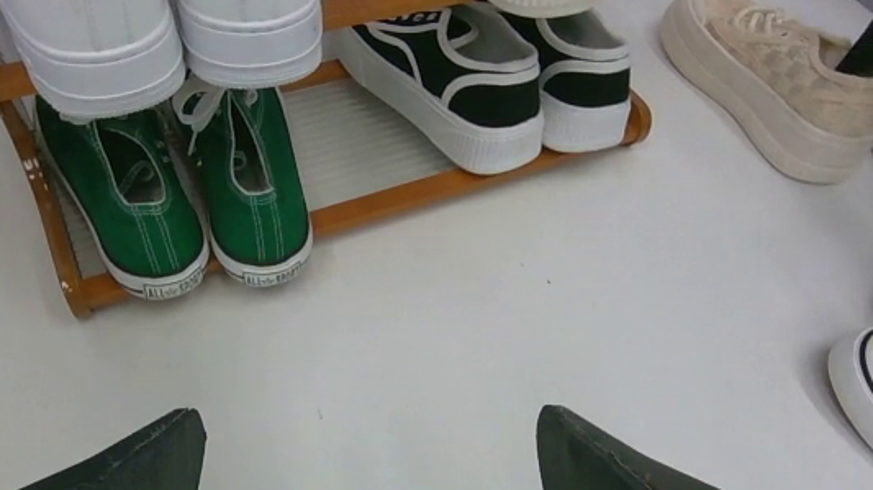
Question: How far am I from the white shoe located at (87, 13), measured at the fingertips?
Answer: It's 241 millimeters.

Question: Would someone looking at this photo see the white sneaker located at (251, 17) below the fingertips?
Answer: No.

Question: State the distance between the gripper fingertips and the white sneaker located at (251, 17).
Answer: The fingertips are 239 millimeters from the white sneaker located at (251, 17).

